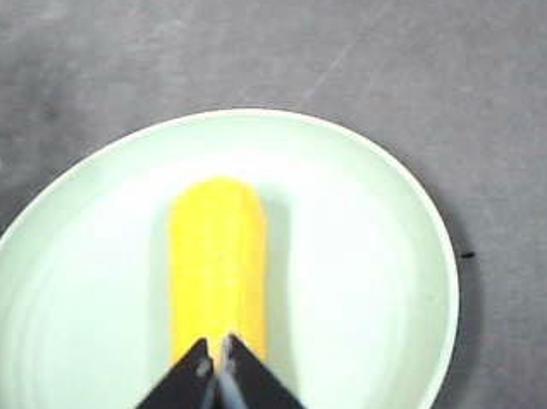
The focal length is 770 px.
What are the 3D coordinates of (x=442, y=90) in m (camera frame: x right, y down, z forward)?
(0.082, -0.055, 0.383)

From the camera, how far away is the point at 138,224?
1.182ft

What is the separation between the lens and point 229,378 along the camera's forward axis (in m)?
0.111

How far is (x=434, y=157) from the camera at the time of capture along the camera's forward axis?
359 mm

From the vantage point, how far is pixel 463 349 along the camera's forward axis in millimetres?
299

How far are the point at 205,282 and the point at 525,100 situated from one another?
0.179m

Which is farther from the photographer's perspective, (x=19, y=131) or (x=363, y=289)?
(x=19, y=131)

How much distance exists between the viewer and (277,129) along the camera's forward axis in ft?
1.174

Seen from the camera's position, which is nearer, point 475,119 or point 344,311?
point 344,311

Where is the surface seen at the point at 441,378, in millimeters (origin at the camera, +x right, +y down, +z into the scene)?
(56, 58, 264)

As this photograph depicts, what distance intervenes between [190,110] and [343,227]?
123mm

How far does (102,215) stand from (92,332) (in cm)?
6.0

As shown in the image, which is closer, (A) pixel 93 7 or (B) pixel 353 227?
(B) pixel 353 227

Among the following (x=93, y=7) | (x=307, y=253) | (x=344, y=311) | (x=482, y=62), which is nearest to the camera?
(x=344, y=311)

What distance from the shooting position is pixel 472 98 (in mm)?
376

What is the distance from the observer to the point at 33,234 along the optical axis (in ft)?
1.149

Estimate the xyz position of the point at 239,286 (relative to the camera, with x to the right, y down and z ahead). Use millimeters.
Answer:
(-13, 31, 291)

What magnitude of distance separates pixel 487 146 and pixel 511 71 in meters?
0.049

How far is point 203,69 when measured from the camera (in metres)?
0.430

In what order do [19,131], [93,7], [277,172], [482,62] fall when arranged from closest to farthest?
1. [277,172]
2. [482,62]
3. [19,131]
4. [93,7]

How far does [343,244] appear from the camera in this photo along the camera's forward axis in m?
0.331

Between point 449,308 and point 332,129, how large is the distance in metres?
0.102

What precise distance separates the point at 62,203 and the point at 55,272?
3.3 cm
